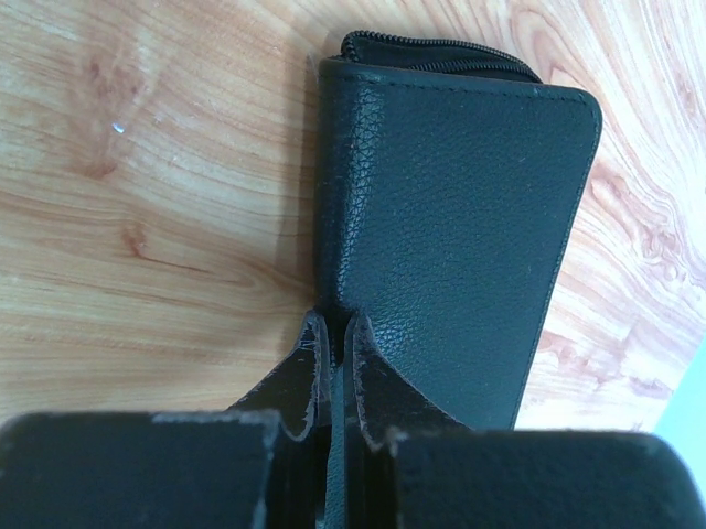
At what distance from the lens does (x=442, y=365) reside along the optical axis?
173 millimetres

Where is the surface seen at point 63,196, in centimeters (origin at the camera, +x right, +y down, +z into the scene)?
(-6.2, -1.4, 10.0)

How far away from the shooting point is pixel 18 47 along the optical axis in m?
0.086

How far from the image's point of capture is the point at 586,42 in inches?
8.14

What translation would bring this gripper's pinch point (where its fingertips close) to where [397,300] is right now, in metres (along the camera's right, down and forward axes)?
(0.019, -0.008, 0.001)

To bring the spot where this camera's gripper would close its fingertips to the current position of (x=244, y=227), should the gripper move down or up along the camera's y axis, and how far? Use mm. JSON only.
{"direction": "up", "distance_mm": 29}

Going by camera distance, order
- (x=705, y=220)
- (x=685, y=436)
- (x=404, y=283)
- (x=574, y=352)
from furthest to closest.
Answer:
(x=685, y=436)
(x=705, y=220)
(x=574, y=352)
(x=404, y=283)

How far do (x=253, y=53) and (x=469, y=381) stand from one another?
0.451 feet

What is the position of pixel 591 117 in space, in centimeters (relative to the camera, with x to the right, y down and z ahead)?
(8.1, -5.0, 16.2)

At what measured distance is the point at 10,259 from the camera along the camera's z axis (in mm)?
97

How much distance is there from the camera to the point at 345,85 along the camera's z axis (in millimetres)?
119

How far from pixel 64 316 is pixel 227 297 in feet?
0.136

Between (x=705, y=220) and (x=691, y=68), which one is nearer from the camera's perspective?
(x=691, y=68)

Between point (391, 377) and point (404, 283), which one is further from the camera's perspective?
point (404, 283)

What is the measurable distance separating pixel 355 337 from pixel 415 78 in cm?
6.9

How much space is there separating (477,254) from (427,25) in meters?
0.074

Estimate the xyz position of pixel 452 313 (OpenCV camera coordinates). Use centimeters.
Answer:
(3.4, 1.7, 16.5)

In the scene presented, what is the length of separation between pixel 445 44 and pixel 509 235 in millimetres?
65

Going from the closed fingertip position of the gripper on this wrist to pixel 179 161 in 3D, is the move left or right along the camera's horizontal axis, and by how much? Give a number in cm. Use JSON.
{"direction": "left", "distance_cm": 3.7}

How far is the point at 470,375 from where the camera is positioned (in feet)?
0.603

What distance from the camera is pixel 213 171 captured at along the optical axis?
0.119 meters

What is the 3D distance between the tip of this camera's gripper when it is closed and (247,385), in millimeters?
36

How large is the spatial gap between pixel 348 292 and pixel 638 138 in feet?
0.756

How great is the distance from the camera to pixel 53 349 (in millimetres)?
110

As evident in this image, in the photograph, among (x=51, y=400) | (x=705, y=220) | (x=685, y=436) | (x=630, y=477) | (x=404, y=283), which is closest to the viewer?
(x=630, y=477)

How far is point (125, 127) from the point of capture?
4.04 inches
